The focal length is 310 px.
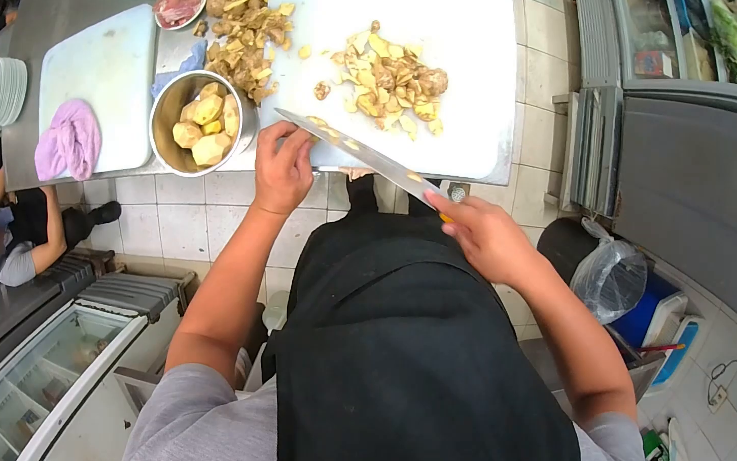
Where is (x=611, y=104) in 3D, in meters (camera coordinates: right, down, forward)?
(0.991, -0.516, 0.899)

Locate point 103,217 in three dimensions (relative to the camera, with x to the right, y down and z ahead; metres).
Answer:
(-1.397, -0.093, 1.216)

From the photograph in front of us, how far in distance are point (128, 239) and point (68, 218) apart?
514 millimetres

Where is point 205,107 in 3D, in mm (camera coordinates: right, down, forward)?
(-248, -195, 411)

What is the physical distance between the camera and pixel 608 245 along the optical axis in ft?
3.291

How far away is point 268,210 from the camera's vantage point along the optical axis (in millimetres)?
464

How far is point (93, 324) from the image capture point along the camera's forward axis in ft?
3.125

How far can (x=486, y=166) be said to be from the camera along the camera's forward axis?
0.525 metres

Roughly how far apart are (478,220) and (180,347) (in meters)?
0.410

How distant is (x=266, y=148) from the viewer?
402mm

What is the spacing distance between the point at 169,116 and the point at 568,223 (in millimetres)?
1630

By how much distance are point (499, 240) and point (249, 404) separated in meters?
0.324

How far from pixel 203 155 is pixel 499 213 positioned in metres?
0.432

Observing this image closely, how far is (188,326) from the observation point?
1.135 feet

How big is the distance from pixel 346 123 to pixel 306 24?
0.185 m

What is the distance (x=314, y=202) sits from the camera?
1.388 metres

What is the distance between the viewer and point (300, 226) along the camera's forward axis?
140.6 centimetres

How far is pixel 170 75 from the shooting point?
42.8cm
